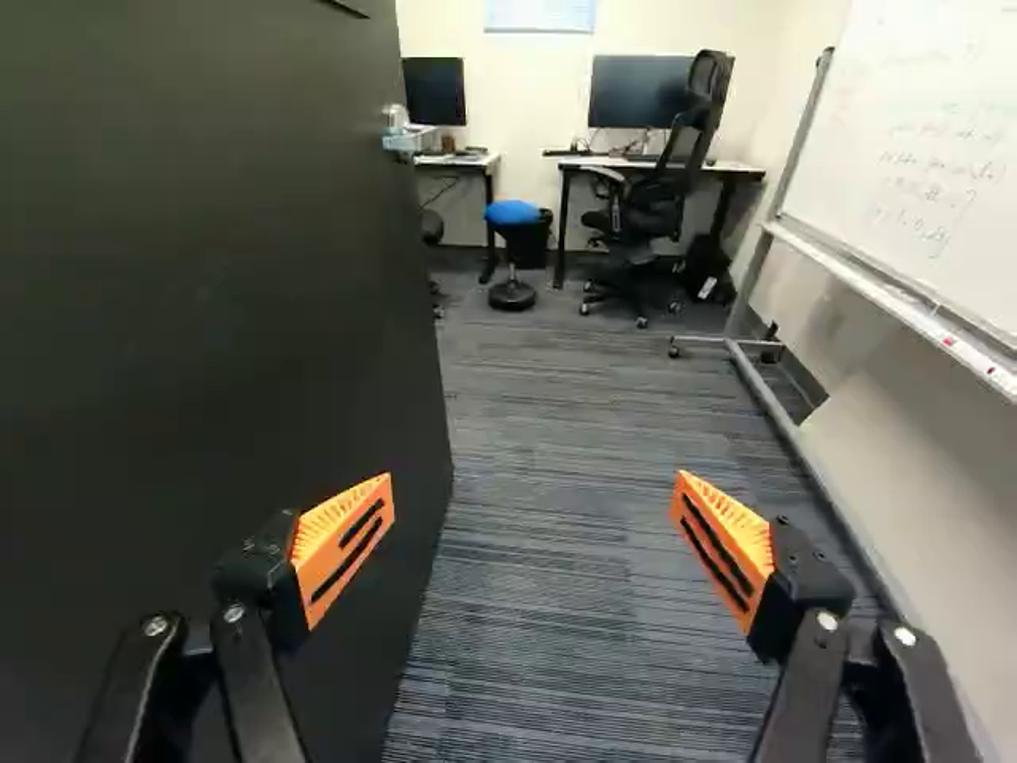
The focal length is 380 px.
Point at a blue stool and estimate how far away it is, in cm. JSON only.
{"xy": [517, 221], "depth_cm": 207.0}
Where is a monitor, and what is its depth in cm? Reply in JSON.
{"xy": [436, 91], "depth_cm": 242.1}
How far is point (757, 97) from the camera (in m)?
2.375
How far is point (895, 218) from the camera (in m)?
0.983
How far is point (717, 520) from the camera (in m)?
0.141
